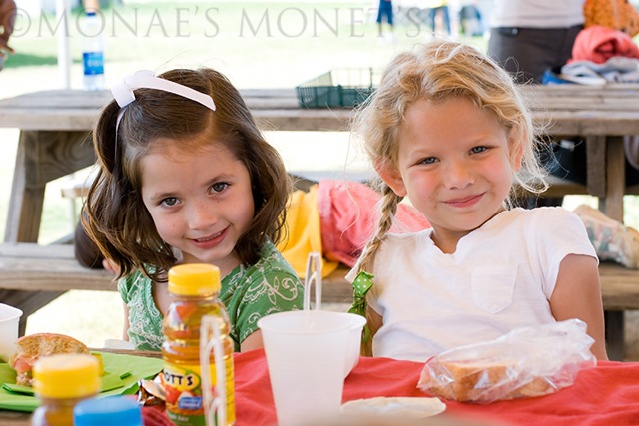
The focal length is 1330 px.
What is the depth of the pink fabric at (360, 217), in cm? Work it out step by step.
Edge pixels: (320, 224), (429, 224)
Actual size ≈ 17.0 cm
Size in the image = 429 - 320 = 109 px
Depth = focal length * actual size / size in the image = 1330 * 17.0 / 109 = 207.4 cm
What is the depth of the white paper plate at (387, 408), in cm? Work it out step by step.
Edge pixels: (341, 406), (446, 408)
Actual size ≈ 8.2 cm
Size in the image = sqrt((446 - 341)^2 + (408 - 406)^2) = 105 px
Depth = focal length * actual size / size in the image = 1330 * 8.2 / 105 = 103.9 cm
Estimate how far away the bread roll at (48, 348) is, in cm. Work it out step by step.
Edge pixels: (16, 383), (85, 345)
Actual size ≈ 6.9 cm
Size in the image = sqrt((85 - 16)^2 + (383 - 345)^2) = 79 px
Depth = focal length * actual size / size in the image = 1330 * 6.9 / 79 = 116.2 cm
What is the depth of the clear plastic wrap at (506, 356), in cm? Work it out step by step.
Edge pixels: (417, 385), (594, 356)
Actual size ≈ 14.6 cm
Size in the image = sqrt((594 - 417)^2 + (385 - 356)^2) = 179 px
Depth = focal length * actual size / size in the image = 1330 * 14.6 / 179 = 108.5 cm
